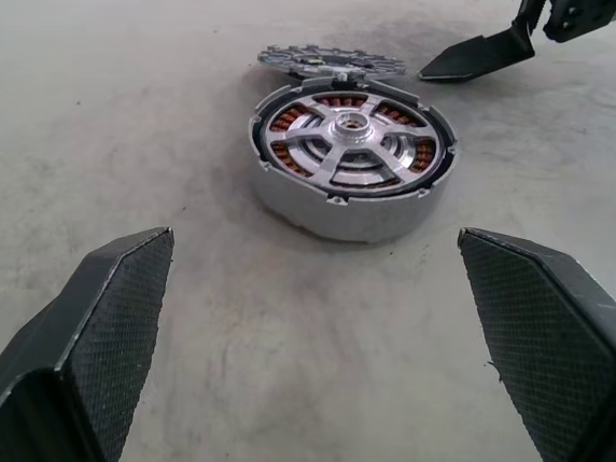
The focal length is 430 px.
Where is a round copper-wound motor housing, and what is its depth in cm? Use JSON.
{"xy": [357, 159], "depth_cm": 18.5}
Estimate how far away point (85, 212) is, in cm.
18.5
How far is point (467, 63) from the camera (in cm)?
26.0
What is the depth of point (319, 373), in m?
0.139
